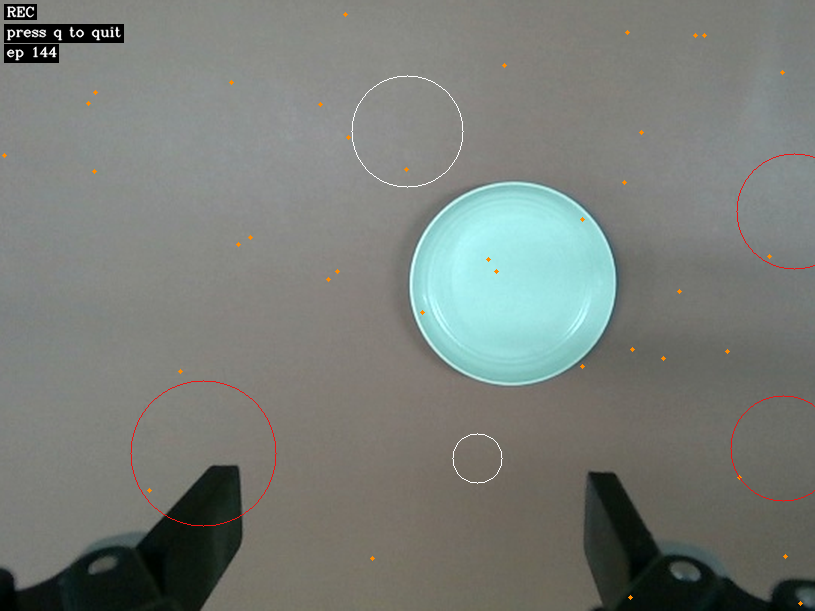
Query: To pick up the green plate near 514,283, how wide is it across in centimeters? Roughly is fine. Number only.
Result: 20
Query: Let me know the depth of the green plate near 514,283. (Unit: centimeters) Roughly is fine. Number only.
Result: 59
